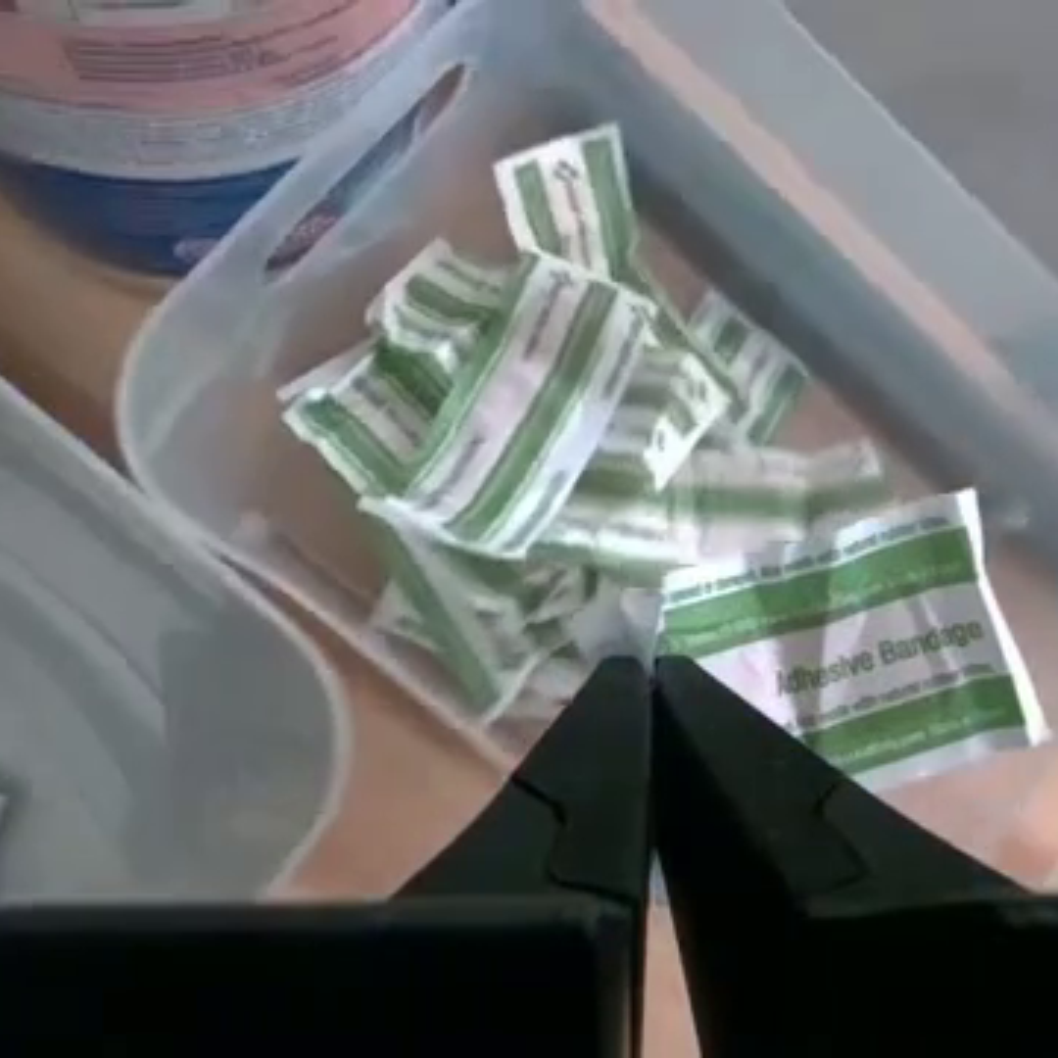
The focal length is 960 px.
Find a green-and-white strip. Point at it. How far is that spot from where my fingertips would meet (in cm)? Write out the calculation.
Where the fingertips would meet: pixel (660, 690), depth ≈ 10.9 cm
Green-and-white strip: pixel (527, 412), depth ≈ 20.5 cm
Forward = object depth − fingertip depth = 20.5 − 10.9 = 9.6 cm
Right of the fingertips ≈ -1.9 cm
Down from the fingertips ≈ -4.3 cm
Straight-line distance = √(forward² + right² + down²) = √(9.6² + (-1.9)² + (-4.3)²) = 10.7 cm
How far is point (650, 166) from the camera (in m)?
0.230
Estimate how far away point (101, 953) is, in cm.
3.5
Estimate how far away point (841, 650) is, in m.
0.203
